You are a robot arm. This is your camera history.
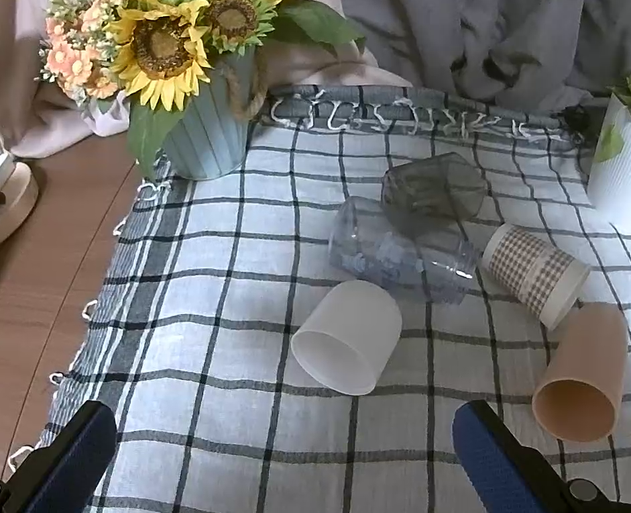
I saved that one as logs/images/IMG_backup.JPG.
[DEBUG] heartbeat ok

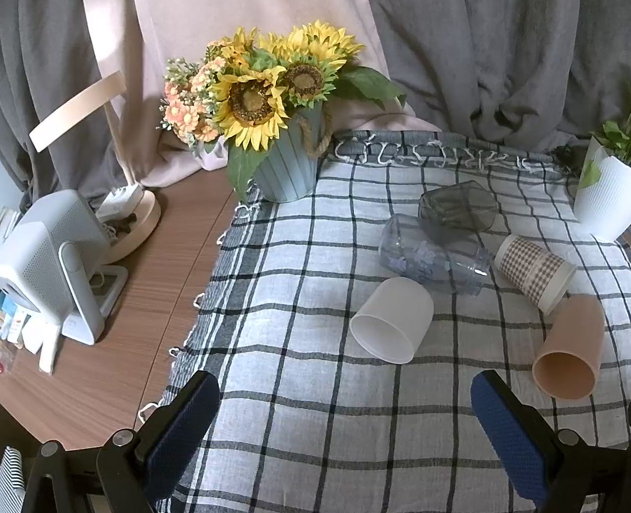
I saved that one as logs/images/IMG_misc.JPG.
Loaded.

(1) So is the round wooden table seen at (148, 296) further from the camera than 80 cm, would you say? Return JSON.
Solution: {"result": false}
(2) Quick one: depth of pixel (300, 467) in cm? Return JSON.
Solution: {"result_cm": 23.1}
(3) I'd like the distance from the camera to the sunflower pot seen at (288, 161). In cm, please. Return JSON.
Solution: {"result_cm": 42.7}
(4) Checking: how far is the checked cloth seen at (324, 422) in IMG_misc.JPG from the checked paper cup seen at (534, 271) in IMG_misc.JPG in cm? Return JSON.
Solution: {"result_cm": 27.6}
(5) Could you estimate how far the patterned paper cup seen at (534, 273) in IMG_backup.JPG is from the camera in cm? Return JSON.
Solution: {"result_cm": 32.2}
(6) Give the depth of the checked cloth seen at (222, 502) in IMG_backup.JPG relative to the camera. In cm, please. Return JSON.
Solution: {"result_cm": 24.4}
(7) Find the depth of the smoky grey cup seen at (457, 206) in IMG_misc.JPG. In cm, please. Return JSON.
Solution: {"result_cm": 36.9}
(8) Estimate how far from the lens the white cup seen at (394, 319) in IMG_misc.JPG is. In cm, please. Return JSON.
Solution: {"result_cm": 25.4}
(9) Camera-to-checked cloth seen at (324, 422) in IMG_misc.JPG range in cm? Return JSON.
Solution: {"result_cm": 25.9}
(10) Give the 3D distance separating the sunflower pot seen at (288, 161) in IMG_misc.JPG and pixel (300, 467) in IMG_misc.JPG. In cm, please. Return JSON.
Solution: {"result_cm": 37.9}
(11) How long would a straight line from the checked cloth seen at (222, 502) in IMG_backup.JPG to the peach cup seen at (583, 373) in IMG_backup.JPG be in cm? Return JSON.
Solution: {"result_cm": 27.1}
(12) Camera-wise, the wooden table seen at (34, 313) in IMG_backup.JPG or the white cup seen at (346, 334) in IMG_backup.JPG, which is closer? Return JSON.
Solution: {"result": "white cup"}
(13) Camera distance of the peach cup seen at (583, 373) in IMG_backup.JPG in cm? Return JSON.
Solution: {"result_cm": 23.8}
